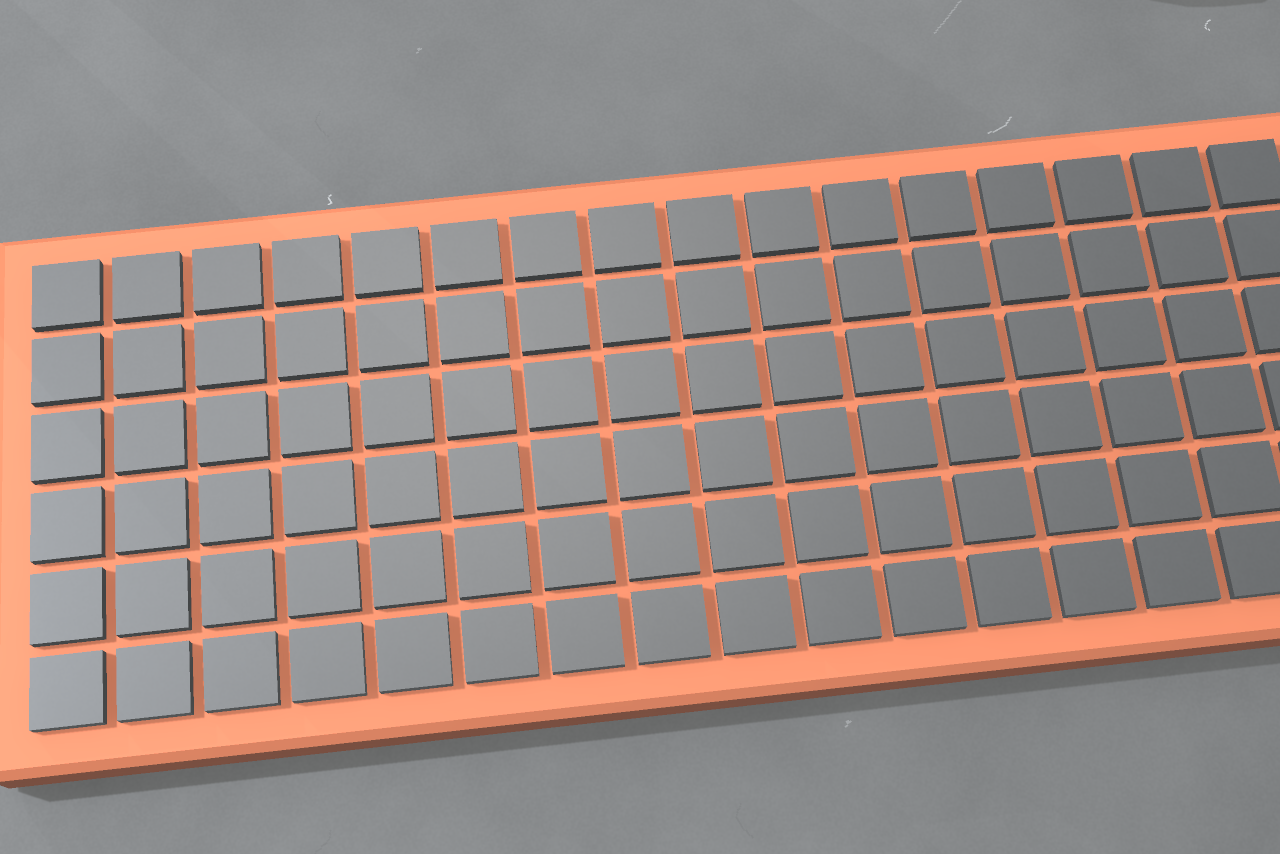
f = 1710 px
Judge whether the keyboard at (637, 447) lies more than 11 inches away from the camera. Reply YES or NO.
YES
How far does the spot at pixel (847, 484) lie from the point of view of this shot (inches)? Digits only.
15.4
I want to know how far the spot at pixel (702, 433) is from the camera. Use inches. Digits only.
15.4
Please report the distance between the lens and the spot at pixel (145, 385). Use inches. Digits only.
15.6
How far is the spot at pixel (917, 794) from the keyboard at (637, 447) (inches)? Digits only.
3.9
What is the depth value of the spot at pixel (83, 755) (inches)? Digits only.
14.6
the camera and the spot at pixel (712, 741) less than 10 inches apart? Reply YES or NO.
NO
